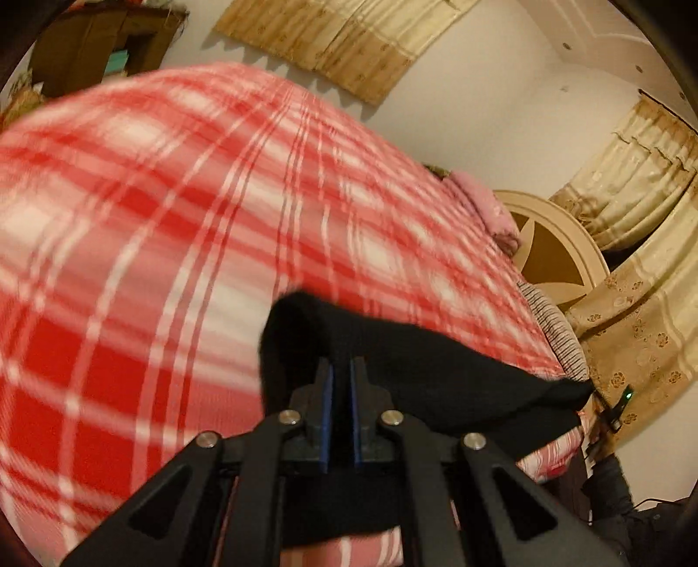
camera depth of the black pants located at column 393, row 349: 0.177 m
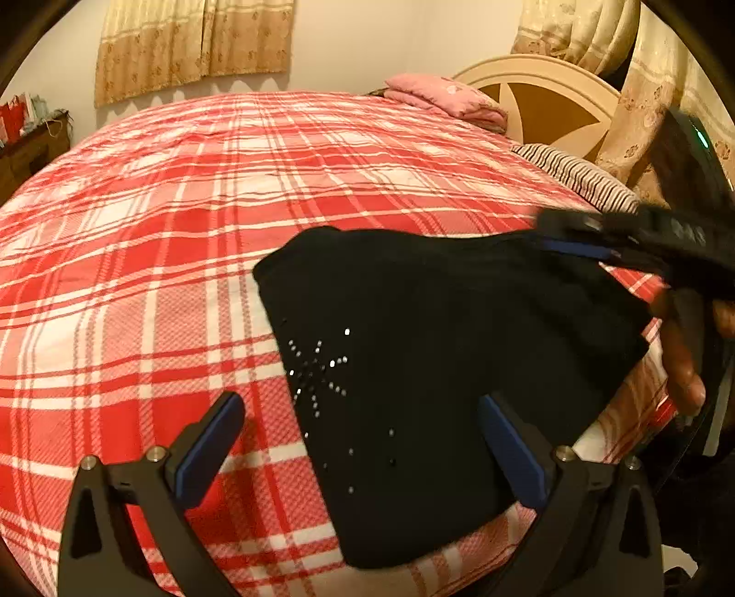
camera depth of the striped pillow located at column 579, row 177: 0.588 m
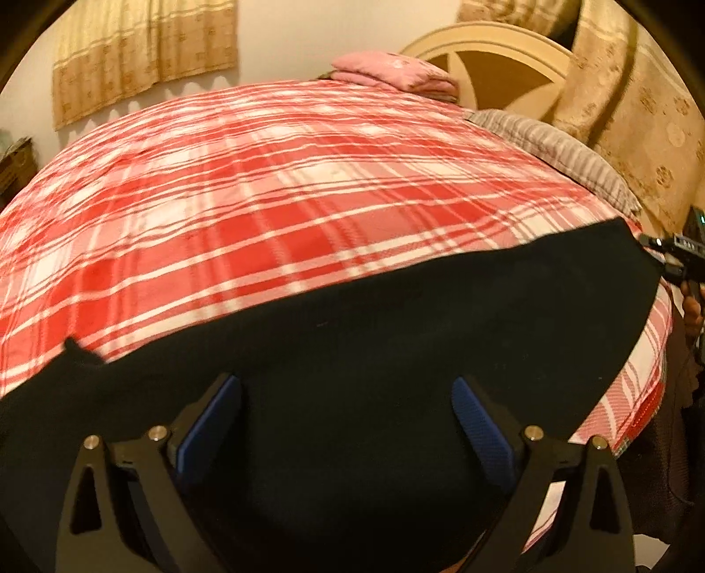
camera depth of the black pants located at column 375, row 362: 0.137 m
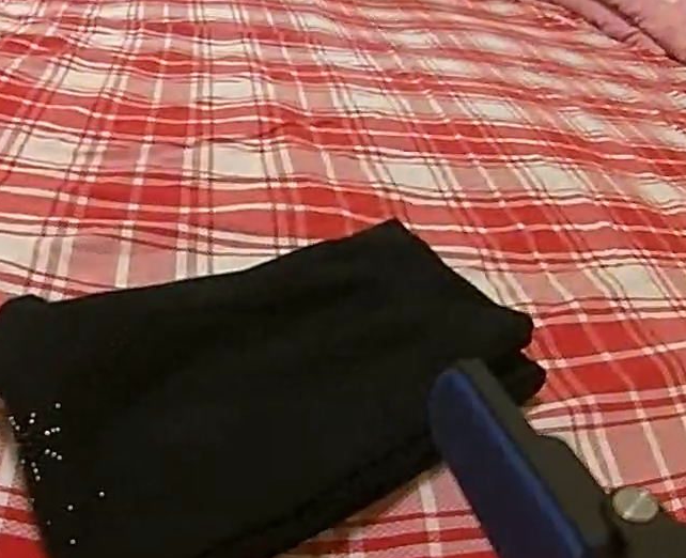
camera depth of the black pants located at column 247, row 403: 0.300 m
